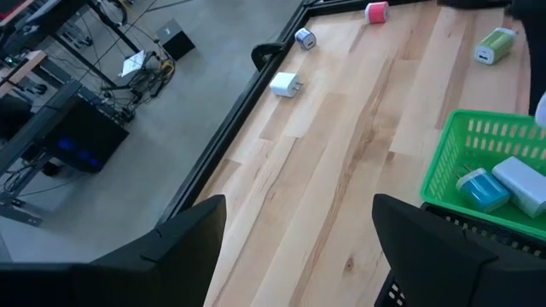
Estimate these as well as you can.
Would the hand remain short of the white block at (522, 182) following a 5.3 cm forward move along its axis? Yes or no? yes
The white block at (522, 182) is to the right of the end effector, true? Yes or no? yes
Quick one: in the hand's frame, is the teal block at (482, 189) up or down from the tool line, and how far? 6.5 cm down
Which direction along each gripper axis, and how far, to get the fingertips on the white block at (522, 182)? 21.2 cm right; 5.1 cm down; 12.7 cm forward
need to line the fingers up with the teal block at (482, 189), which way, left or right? right
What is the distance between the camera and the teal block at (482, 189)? 26.3 cm
